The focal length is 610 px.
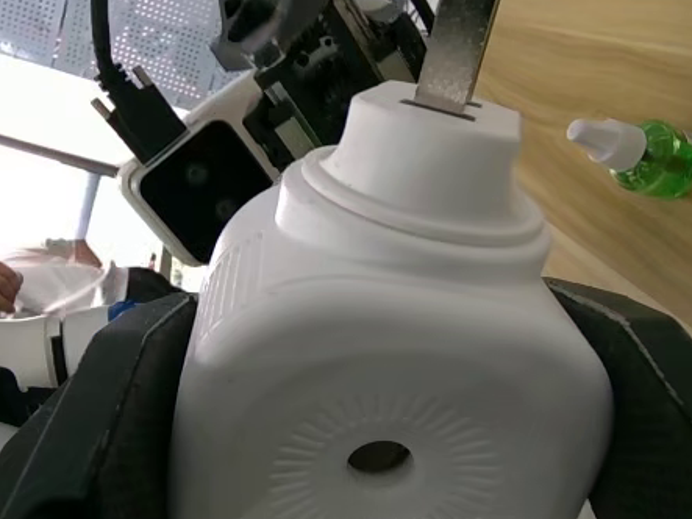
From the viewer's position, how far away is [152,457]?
0.074m

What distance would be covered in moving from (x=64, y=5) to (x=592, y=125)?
1198 millimetres

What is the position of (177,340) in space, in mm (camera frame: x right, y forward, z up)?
(-24, 84, -11)

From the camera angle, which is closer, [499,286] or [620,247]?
[499,286]

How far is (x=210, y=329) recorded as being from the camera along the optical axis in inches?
2.89

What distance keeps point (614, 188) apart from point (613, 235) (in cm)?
3.5

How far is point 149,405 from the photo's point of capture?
0.240 ft

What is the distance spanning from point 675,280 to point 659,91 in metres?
0.135

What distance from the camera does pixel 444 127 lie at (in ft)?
0.229

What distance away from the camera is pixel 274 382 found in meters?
0.072

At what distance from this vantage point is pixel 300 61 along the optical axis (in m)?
0.192

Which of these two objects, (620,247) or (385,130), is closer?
(385,130)

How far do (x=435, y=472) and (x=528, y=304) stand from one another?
0.026m

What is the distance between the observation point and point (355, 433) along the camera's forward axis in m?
0.078

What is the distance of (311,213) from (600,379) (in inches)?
1.62

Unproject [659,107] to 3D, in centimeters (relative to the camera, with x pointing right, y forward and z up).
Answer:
(21.1, 41.5, 10.2)

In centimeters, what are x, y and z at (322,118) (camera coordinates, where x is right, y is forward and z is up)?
(-0.8, 19.9, 4.6)

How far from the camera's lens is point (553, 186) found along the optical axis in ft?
1.654

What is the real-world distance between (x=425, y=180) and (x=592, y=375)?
3.1 cm

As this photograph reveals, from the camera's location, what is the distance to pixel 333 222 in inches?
2.94
